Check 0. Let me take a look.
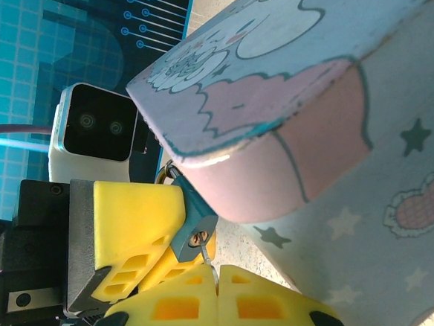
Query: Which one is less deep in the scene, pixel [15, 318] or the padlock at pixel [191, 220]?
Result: the padlock at pixel [191, 220]
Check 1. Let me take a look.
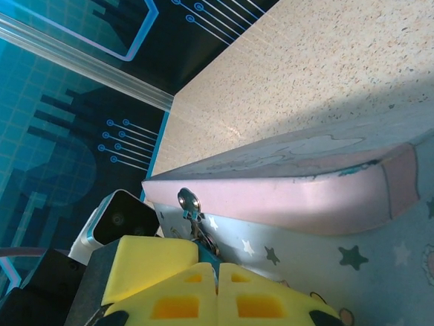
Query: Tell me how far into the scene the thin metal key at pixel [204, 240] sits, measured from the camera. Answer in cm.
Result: 13.5 centimeters
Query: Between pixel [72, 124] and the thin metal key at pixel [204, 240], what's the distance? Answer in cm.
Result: 71.8 centimeters
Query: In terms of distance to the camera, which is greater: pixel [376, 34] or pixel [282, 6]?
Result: pixel [282, 6]
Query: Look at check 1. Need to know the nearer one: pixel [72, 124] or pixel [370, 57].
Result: pixel [370, 57]
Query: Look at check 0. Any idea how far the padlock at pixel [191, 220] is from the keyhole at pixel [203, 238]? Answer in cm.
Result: 1.0 centimeters
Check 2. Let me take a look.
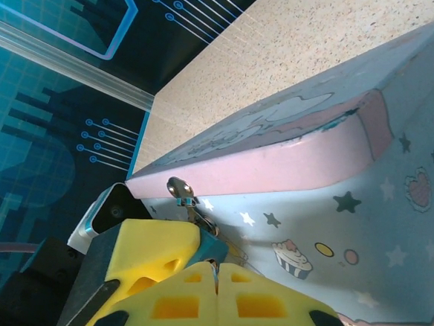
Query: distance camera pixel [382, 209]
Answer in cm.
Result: 8.2 centimeters
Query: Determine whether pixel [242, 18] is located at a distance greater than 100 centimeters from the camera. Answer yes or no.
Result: no
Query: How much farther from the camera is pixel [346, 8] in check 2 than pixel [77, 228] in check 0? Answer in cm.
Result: 16.6 centimeters
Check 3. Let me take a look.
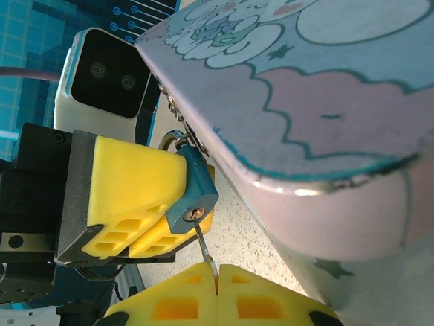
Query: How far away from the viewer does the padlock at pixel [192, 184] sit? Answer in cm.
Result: 10.3 centimeters
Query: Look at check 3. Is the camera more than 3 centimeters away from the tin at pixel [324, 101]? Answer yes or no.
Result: yes
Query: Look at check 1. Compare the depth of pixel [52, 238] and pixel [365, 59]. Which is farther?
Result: pixel [52, 238]
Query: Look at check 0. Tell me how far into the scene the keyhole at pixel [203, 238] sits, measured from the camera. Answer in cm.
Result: 11.0 centimeters
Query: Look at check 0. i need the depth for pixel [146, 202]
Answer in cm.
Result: 10.7 centimeters
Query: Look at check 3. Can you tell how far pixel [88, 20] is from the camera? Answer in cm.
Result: 68.7 centimeters
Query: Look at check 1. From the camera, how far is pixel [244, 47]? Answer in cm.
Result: 50.8 centimeters
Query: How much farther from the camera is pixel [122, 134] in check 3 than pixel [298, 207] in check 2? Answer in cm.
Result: 9.1 centimeters
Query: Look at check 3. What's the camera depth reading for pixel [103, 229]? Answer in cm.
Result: 10.5 centimeters
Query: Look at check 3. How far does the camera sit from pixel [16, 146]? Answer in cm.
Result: 14.2 centimeters
